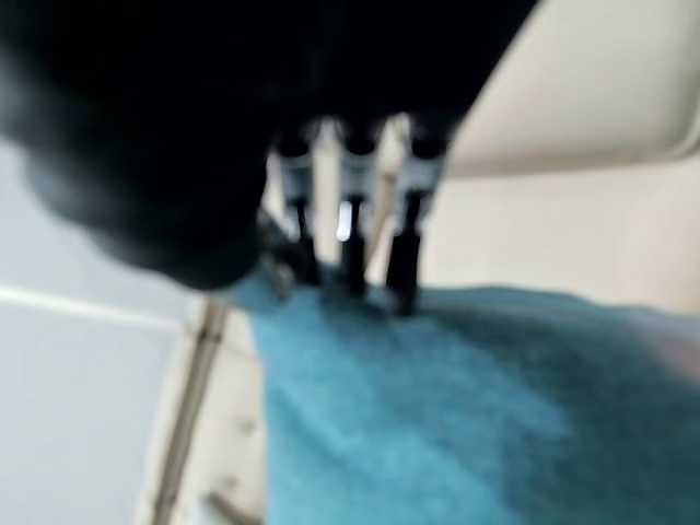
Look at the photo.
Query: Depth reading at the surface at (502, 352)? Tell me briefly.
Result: The depth is 3.7 in.
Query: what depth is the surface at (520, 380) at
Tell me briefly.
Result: Roughly 3.6 in.
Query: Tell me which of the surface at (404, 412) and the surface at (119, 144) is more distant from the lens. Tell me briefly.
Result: I think the surface at (404, 412).
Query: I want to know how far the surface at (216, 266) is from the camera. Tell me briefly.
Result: Roughly 3.0 in.
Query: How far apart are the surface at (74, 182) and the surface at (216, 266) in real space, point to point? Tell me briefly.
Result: approx 1.2 in
